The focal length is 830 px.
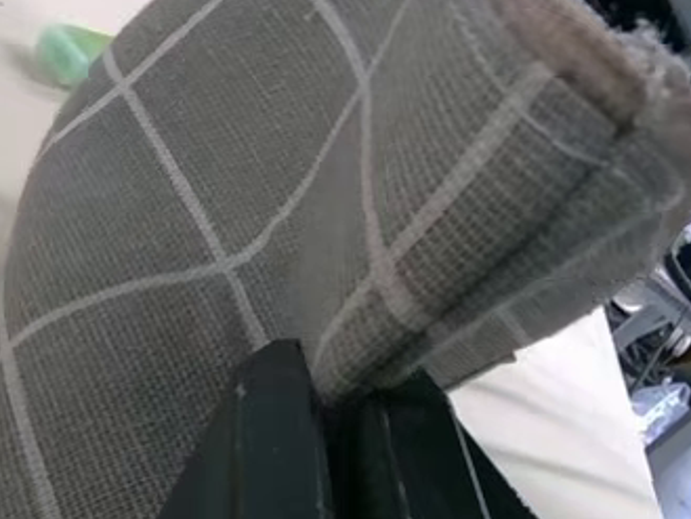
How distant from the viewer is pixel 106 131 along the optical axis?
5.32 inches

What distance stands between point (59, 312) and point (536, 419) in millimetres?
228

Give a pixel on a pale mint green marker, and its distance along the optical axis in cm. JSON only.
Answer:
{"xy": [72, 51], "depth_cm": 27.4}

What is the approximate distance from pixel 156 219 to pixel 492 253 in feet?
0.217

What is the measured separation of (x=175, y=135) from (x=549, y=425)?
8.74 inches

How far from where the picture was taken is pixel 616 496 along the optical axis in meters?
0.301

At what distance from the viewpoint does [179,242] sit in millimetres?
117

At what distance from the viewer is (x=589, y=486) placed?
0.955ft

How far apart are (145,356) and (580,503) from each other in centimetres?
21.1

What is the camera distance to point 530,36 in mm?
68

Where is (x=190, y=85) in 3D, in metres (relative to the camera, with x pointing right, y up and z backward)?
(-0.025, 0.028, -0.133)

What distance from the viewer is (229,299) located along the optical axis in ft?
0.356

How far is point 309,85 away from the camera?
121mm

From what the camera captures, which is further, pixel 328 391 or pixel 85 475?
pixel 85 475

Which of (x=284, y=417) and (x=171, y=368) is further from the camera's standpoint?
(x=171, y=368)

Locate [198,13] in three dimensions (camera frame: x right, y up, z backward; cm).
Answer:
(-2.5, 4.1, -13.9)

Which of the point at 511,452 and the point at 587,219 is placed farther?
the point at 511,452

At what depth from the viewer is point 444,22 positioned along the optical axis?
78 mm
